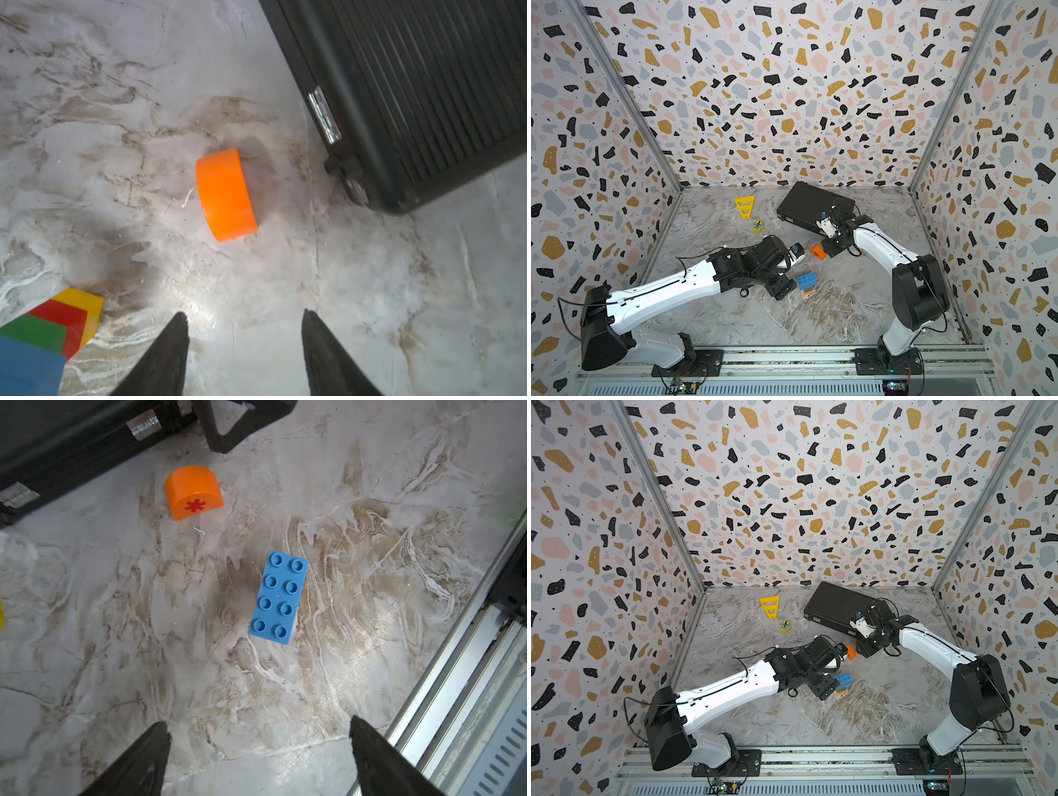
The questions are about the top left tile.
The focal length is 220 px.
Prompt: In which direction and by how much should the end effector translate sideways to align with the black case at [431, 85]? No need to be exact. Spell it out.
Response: Right: nine centimetres

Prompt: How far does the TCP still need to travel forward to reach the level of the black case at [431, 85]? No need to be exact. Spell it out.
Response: Six centimetres

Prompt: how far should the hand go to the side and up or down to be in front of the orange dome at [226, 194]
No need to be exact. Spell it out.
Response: Left: one centimetre, up: two centimetres

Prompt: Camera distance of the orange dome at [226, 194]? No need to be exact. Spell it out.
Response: Fifteen centimetres

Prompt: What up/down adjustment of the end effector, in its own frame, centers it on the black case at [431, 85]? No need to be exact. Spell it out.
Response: Up: eight centimetres

